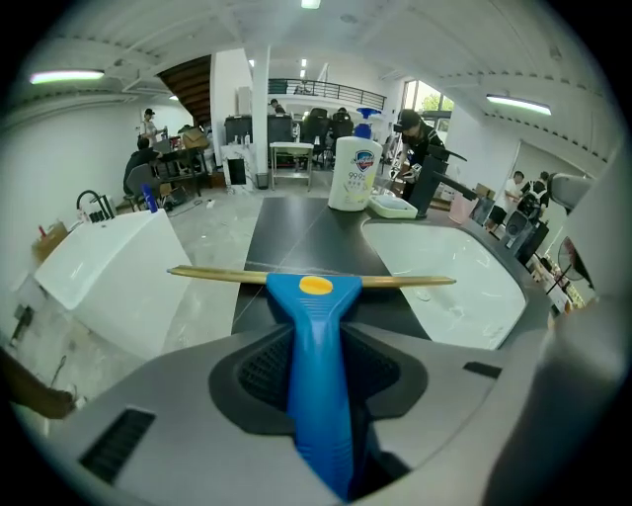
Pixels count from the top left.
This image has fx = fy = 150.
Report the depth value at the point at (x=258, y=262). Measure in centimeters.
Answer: 19.6 centimeters
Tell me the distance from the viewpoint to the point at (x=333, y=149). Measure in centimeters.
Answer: 295.6 centimeters
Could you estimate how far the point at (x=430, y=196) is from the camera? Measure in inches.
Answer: 12.9 inches
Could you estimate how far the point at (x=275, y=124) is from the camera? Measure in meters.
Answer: 2.487 meters
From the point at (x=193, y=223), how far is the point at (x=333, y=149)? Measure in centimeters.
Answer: 307.8 centimeters
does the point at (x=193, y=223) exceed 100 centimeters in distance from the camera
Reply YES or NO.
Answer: YES
